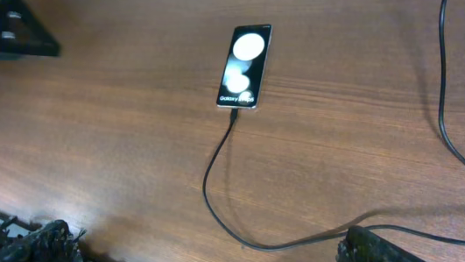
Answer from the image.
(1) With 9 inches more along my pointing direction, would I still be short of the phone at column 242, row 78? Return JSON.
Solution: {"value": true}
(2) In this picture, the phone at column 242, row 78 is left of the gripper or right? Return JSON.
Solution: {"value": "right"}
